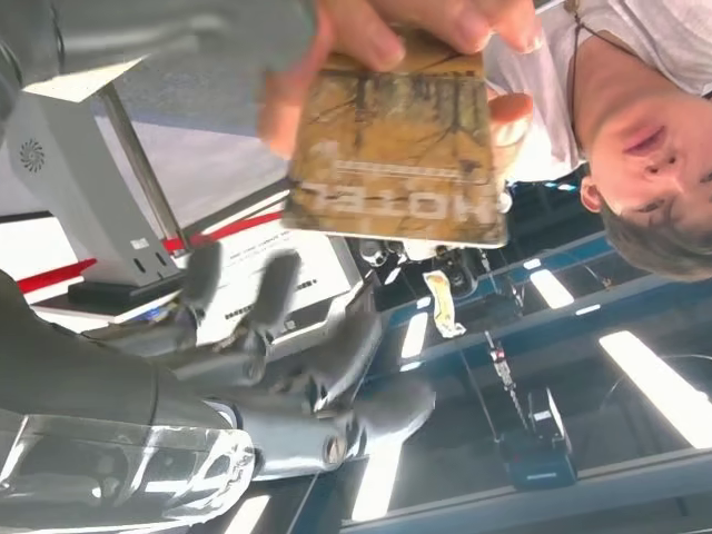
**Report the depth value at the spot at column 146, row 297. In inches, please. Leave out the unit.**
45.5

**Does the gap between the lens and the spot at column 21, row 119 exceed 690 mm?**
Yep.

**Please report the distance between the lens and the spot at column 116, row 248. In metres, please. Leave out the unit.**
1.166

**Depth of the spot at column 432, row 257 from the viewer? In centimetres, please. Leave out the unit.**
208.5

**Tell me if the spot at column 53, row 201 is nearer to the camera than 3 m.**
Yep.

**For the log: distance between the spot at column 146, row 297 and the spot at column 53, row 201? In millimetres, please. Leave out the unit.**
356

